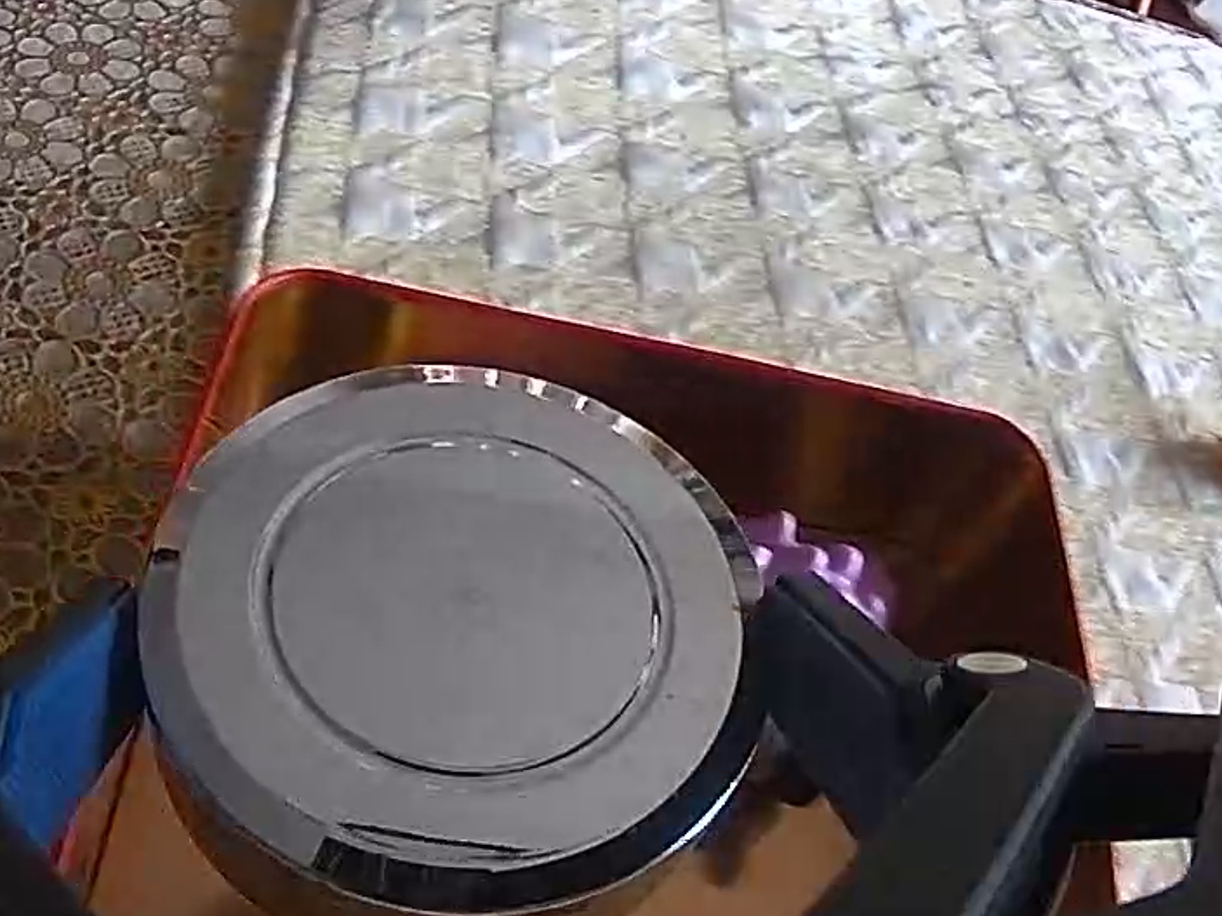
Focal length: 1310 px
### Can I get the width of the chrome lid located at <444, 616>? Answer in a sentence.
My estimate is 59 millimetres.

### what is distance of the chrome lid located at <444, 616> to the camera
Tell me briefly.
Somewhere near 124 millimetres.

